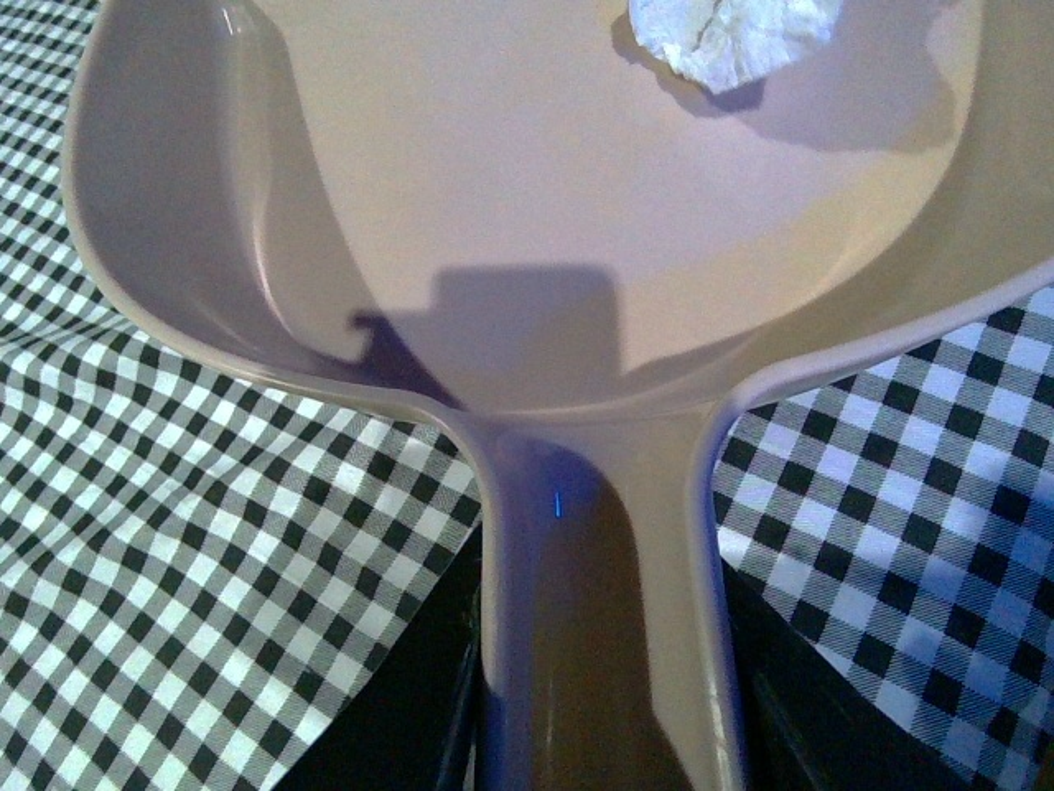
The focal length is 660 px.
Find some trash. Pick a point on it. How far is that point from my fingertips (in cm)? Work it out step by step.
Where the fingertips would meet: pixel (583, 543), depth ≈ 10.2 cm
Trash: pixel (735, 33), depth ≈ 15.6 cm
Ahead = object depth - fingertip depth = 15.6 - 10.2 = 5.4 cm
Right of the fingertips ≈ 4.1 cm
Down from the fingertips ≈ -11.0 cm
Total distance = sqrt(ahead^2 + right^2 + down^2) = sqrt(5.4^2 + 4.1^2 + (-11.0)^2) = 12.9 cm
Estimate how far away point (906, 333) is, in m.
0.081
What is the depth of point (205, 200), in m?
0.174
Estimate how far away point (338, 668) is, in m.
0.235
